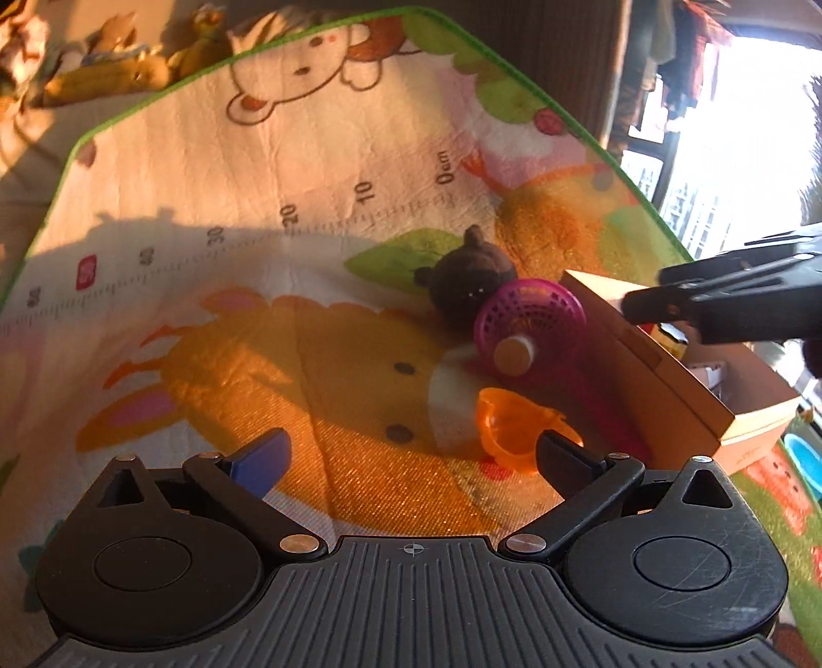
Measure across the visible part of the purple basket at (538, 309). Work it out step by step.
Actual size ~ 7.6 cm
Edges: (478, 315), (579, 343)
Size in pixels = sqrt((579 - 478)**2 + (343 - 315)**2) = 105 px
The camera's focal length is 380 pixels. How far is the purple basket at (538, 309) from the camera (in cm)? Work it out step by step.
Distance = focal length * actual size / size in pixels = 380 * 7.6 / 105 = 27.5 cm
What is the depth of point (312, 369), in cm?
21.9
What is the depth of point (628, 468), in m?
0.083
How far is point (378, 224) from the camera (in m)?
0.446
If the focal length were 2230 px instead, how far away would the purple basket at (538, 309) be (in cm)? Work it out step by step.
Distance = focal length * actual size / size in pixels = 2230 * 7.6 / 105 = 161.4 cm
